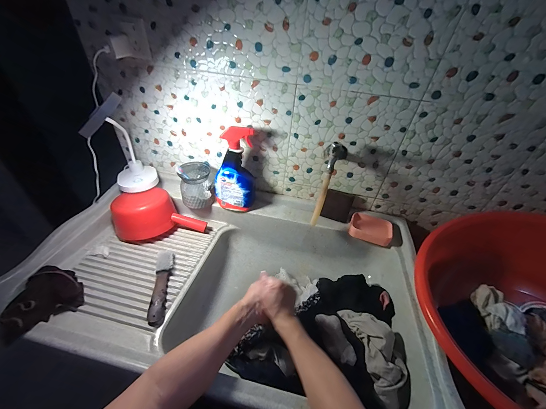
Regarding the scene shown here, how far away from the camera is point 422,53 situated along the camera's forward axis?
486 mm

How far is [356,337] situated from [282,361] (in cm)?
19.1

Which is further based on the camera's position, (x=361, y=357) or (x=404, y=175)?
(x=404, y=175)

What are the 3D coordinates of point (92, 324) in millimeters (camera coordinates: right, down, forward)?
(-391, 259, 496)

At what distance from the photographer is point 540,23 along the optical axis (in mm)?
423

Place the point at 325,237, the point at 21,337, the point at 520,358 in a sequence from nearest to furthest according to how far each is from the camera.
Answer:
the point at 21,337 < the point at 520,358 < the point at 325,237

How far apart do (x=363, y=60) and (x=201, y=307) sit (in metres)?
0.76

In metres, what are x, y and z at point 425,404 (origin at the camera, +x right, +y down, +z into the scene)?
(0.286, 0.377, 0.431)

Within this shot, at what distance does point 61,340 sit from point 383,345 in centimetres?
66.4

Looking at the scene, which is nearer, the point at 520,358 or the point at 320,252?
the point at 520,358

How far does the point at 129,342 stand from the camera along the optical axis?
18.48 inches

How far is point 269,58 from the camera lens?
553 millimetres

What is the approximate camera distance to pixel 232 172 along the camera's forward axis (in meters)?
0.69

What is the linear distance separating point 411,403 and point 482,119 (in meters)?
0.65

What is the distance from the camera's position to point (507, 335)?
1.661ft

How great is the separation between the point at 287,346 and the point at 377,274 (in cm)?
43.4

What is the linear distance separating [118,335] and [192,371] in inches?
8.58

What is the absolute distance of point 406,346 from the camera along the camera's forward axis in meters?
0.53

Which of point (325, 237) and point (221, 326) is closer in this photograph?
point (221, 326)

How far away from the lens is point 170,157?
0.81m

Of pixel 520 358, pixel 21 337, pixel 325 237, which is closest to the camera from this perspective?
pixel 21 337

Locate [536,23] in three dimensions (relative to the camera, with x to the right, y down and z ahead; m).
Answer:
(0.486, -0.336, 0.424)

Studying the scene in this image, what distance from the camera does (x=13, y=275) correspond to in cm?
53.1
